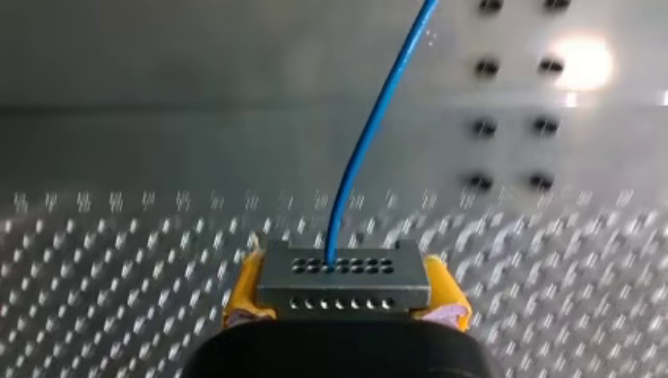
- depth from camera for pixel (51, 65)
Use m. Answer in JSON.
- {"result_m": 0.255}
- Guess how far pixel (630, 194) is from the lens. Use m. Answer in JSON.
- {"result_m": 0.248}
- depth of pixel (475, 284)
Use m. Answer in JSON.
- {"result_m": 0.272}
- Need depth of pixel (169, 109) from the camera. Use m. Answer in JSON.
- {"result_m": 0.256}
- Report the depth value at pixel (643, 144). Use m. Answer in JSON.
- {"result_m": 0.239}
- What's the depth of pixel (257, 167) in this frame, in m? Answer in JSON.
- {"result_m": 0.262}
